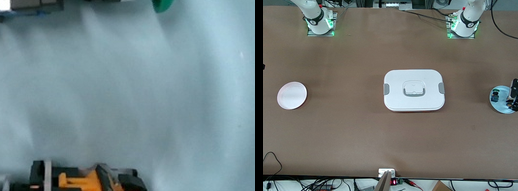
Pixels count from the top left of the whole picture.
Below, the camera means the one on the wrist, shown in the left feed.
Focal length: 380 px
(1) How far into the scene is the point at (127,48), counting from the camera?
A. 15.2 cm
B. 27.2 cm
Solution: A. 15.2 cm
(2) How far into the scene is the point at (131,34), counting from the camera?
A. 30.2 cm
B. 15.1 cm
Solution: B. 15.1 cm
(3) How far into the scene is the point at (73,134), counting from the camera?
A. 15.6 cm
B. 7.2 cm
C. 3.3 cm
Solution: A. 15.6 cm
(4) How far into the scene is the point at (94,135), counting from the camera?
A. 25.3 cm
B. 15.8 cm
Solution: B. 15.8 cm
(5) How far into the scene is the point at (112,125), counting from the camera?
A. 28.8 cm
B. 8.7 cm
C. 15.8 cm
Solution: C. 15.8 cm
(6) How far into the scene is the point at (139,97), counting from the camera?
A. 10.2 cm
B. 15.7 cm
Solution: B. 15.7 cm
